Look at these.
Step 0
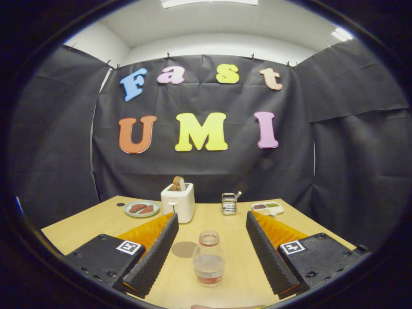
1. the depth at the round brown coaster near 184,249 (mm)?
About 351 mm
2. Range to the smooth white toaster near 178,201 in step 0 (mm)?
About 524 mm
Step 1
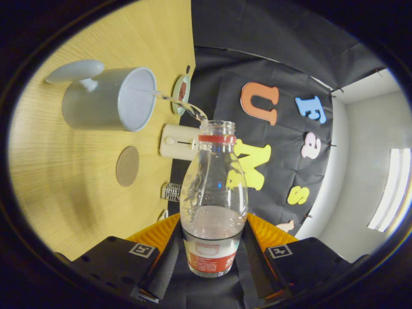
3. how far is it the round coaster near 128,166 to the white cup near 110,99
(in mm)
About 246 mm
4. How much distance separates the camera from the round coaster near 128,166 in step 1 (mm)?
About 291 mm
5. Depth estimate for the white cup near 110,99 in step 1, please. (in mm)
About 84 mm
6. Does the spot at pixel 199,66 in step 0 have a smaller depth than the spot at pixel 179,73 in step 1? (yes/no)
No
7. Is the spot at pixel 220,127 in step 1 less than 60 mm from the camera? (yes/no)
No
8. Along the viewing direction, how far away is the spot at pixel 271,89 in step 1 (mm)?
About 851 mm
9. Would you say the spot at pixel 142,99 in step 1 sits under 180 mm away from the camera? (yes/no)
Yes
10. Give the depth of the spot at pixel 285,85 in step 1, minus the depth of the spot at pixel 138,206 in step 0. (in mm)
221 mm
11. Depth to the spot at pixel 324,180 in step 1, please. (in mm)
About 1055 mm
